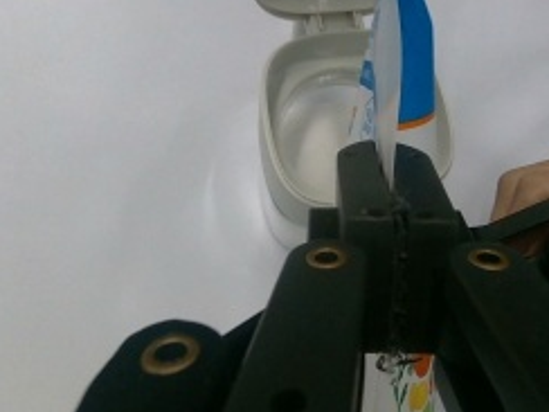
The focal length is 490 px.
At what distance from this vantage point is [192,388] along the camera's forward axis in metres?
0.06

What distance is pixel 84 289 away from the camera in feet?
0.89

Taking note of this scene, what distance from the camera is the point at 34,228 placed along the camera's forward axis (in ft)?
0.92

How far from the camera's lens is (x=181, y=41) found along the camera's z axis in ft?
1.02

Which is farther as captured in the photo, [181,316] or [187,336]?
[181,316]

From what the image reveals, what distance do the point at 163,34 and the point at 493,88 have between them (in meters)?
0.22

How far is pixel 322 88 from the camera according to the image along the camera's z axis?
0.22 meters

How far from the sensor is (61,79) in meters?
0.30

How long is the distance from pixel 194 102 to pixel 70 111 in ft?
0.23

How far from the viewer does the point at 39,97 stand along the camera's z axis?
0.30 meters

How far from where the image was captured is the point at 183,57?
30.9 cm

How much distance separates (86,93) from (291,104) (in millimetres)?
147

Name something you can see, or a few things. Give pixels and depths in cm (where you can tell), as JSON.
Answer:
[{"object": "open tub", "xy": [318, 140], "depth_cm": 23.8}, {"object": "pouch", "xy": [397, 61]}]

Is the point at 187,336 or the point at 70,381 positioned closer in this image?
the point at 187,336

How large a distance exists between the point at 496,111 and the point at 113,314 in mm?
262

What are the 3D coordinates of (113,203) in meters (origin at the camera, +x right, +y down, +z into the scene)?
(-0.087, -0.001, 0.284)

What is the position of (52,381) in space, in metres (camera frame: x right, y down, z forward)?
(-0.107, 0.086, 0.259)

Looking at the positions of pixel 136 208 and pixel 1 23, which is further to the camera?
pixel 1 23
